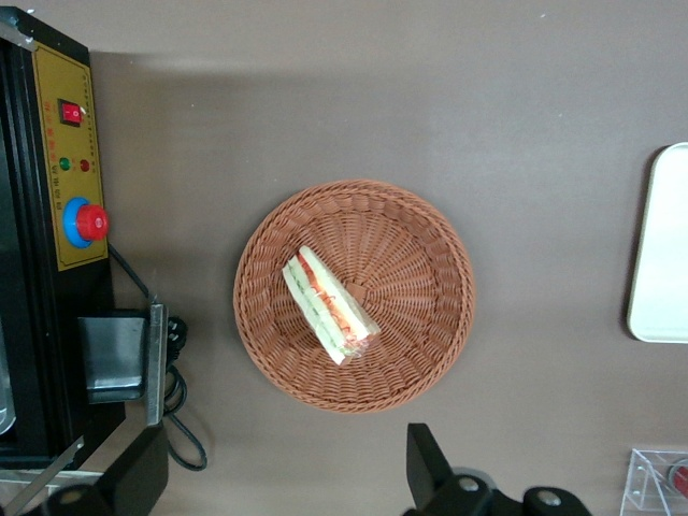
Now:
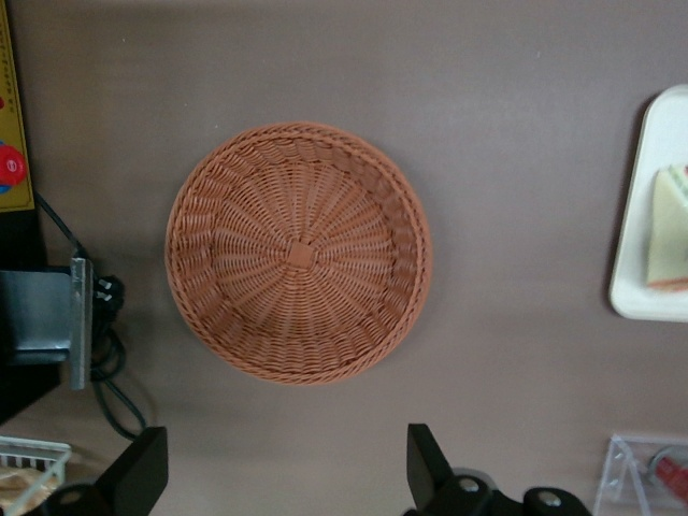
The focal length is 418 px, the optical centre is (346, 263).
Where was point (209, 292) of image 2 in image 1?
[269, 330]
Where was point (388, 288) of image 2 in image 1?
[432, 322]
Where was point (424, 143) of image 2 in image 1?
[461, 192]
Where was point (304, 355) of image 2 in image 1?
[357, 385]
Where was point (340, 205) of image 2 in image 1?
[389, 249]
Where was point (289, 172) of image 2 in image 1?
[343, 221]
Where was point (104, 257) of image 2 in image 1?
[170, 300]
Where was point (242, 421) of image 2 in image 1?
[295, 448]
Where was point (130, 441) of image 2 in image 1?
[189, 470]
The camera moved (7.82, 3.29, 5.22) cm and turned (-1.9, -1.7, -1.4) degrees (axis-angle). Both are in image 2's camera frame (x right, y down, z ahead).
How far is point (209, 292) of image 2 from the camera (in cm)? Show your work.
Same point in image 1: (269, 330)
Lens distortion: small
Corrected for the turn = (269, 330) rotated by (1.9, 1.7, 1.4) degrees = (281, 314)
Shift in x = 281 - 209 = 72 px
Pixels from centre = 281 - 346 = -65 px
Depth = (focal length * move right - pixels from centre * move ahead) / shift = (418 * 7.82 - (-65) * 5.22) / 72 = (3268.76 - (-339.3)) / 72 = 3608.06 / 72 = 50.1 cm
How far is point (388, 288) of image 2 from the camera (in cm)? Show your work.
Same point in image 1: (432, 322)
Lens distortion: small
Corrected for the turn = (432, 322) rotated by (1.9, 1.7, 1.4) degrees = (443, 310)
Shift in x = 443 - 388 = 55 px
Pixels from centre = 443 - 346 = 97 px
Depth = (focal length * move right - pixels from centre * move ahead) / shift = (418 * 7.82 - 97 * 5.22) / 55 = (3268.76 - 506.34) / 55 = 2762.42 / 55 = 50.2 cm
